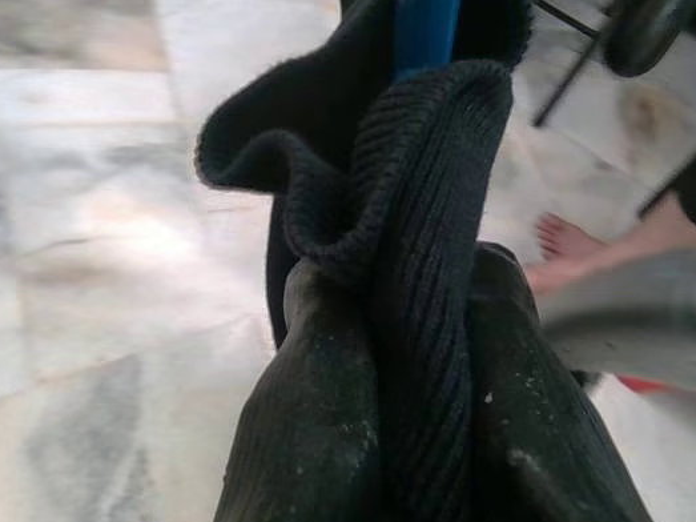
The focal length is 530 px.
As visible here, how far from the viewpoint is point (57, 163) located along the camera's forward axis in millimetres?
865

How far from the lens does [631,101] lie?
1.119 meters

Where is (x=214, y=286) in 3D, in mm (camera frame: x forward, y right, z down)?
(821, -201, 40)

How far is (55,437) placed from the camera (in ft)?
2.314

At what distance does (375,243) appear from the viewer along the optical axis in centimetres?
6.7

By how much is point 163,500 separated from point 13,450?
200mm

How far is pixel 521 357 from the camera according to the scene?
0.199 feet

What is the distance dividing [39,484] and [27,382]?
13.2 cm

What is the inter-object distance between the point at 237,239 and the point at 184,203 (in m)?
0.106

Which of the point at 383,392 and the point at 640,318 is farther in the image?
the point at 640,318

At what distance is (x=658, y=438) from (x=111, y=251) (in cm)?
95.0

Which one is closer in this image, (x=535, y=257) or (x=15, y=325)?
(x=15, y=325)

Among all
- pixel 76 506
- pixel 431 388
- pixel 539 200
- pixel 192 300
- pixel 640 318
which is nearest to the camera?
pixel 431 388

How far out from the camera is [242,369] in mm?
777

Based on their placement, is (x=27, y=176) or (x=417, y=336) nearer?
(x=417, y=336)

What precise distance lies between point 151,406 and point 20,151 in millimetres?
472

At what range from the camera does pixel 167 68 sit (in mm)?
953

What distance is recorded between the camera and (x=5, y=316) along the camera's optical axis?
0.756 meters

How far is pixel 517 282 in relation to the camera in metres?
0.073

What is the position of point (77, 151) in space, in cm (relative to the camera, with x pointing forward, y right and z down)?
(87.5, -43.8, -17.8)

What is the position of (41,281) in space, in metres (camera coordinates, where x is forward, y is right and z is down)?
(0.785, -0.444, 0.030)

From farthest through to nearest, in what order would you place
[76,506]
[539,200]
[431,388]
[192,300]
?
[539,200] → [192,300] → [76,506] → [431,388]

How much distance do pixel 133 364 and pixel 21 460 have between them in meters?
0.173
